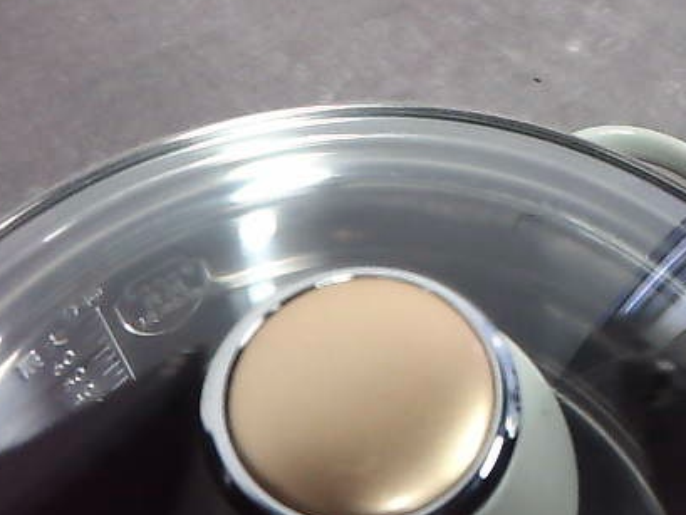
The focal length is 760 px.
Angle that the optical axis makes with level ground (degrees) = 54
